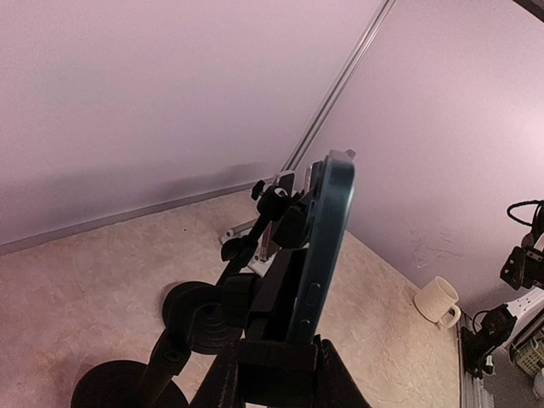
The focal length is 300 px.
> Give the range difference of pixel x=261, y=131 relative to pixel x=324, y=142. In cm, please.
-23.6
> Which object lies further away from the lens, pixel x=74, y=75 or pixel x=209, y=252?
pixel x=209, y=252
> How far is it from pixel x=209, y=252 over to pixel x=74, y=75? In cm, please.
34.9
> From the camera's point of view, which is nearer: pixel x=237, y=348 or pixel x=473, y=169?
pixel x=237, y=348
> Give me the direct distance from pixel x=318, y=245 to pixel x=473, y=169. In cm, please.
89.5
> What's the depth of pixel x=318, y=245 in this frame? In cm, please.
6.9
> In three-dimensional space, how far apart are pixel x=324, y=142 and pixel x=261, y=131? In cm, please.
30.7
